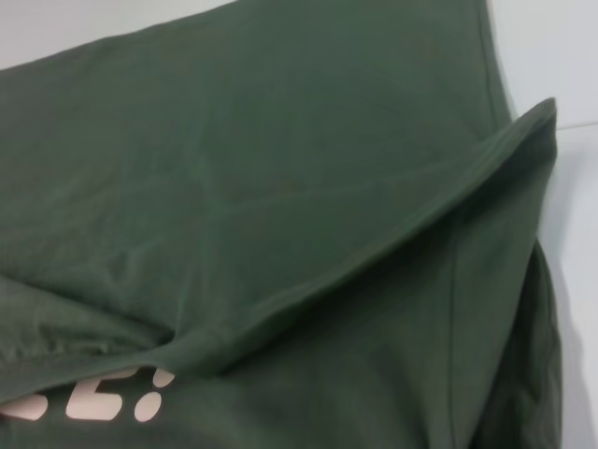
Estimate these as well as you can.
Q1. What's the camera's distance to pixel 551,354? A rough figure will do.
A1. 22 centimetres

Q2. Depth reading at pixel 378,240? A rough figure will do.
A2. 28 centimetres

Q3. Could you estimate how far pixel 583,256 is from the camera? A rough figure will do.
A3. 25 centimetres

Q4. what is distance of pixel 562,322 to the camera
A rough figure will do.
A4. 23 centimetres

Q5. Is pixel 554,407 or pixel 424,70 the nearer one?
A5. pixel 554,407

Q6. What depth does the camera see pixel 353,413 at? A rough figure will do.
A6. 23 centimetres

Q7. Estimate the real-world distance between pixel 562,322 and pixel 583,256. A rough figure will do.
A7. 3 centimetres

